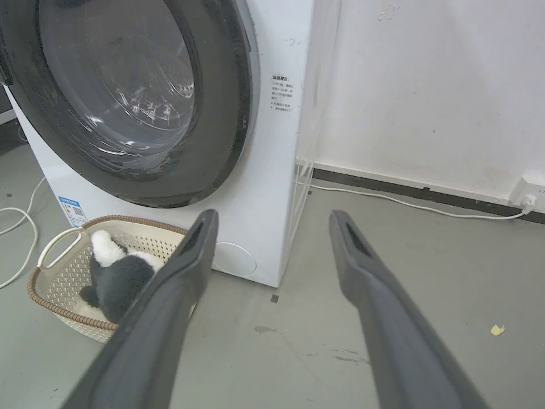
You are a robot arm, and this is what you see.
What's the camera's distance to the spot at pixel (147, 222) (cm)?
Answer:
Somewhere near 62.3 centimeters.
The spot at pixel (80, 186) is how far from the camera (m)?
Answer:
Close to 0.635 meters.
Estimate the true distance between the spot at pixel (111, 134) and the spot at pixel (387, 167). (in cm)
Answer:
Roughly 82.6 centimeters.
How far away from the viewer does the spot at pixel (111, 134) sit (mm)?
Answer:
Roughly 540 millimeters.
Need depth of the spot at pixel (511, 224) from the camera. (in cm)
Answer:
91.8 centimeters.
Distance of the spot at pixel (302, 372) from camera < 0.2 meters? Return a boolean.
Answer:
False
